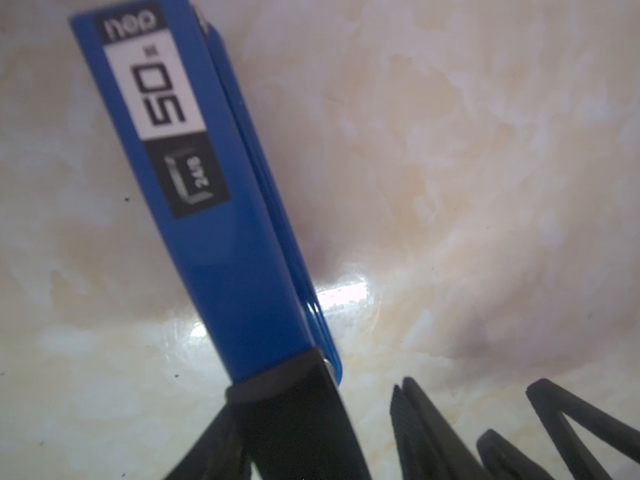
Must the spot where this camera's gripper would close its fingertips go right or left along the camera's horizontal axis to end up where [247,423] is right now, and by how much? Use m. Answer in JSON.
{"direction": "left", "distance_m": 0.019}

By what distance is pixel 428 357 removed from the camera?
0.498 ft

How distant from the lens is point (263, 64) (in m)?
0.091

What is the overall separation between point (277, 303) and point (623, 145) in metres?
0.191

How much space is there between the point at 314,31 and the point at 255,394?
0.104m

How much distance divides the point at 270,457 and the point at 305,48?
0.114 metres

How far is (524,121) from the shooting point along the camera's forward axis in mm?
118

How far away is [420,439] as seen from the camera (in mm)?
73

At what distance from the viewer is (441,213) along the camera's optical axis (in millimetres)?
124

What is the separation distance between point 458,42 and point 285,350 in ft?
0.394

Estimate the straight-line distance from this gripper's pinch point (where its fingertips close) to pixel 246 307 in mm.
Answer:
51

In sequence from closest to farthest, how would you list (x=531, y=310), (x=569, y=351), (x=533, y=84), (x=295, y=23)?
(x=295, y=23) → (x=533, y=84) → (x=531, y=310) → (x=569, y=351)

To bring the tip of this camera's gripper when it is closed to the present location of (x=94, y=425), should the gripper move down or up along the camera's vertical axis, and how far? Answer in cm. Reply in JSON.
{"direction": "down", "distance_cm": 2.5}

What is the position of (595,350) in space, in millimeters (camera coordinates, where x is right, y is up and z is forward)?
(199, -74, 187)

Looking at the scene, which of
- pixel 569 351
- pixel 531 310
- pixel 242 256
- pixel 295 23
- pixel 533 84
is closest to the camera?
pixel 242 256

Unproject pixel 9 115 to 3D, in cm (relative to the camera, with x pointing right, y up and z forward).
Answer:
(-9.1, 3.4, 8.2)

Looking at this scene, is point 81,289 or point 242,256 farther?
point 81,289

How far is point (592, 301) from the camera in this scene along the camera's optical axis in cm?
16.9

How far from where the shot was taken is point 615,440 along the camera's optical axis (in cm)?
12.2

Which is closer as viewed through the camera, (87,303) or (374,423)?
(87,303)

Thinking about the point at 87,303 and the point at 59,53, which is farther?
the point at 87,303

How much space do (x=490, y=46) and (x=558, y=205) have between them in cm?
8.7

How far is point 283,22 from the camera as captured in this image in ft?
0.289

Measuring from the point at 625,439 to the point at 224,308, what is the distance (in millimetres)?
187

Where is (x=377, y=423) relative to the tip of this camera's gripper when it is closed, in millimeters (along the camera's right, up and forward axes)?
(33, -52, 66)

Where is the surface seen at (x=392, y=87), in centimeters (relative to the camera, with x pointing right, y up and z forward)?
(2.8, 5.4, 10.2)

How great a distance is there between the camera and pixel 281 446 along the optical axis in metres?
0.067
